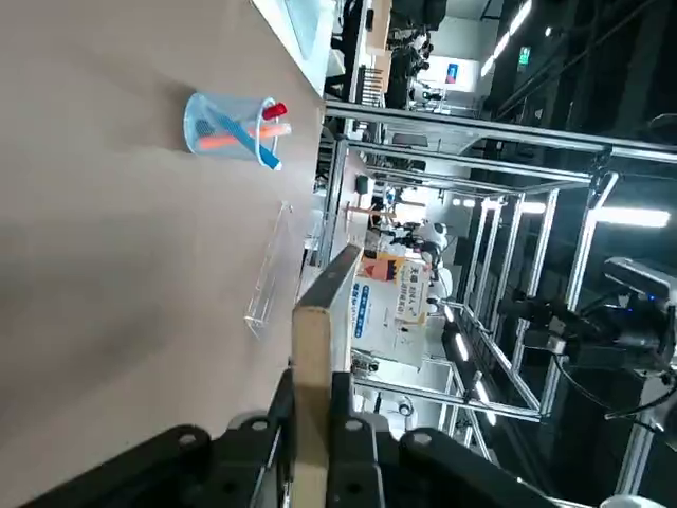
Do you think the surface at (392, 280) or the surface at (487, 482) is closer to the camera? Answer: The surface at (487, 482), it seems.
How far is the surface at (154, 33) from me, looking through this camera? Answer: It's about 43.3 centimeters away.
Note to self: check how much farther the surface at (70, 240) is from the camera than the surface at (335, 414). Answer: The surface at (70, 240) is 24.5 centimeters farther back.
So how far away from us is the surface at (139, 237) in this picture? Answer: 46.4 centimeters, roughly.
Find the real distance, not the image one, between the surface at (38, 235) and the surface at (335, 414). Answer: I'd say 32.9 centimeters.
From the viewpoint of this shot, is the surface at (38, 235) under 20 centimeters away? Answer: No.
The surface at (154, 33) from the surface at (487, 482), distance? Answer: Roughly 50.5 centimeters.
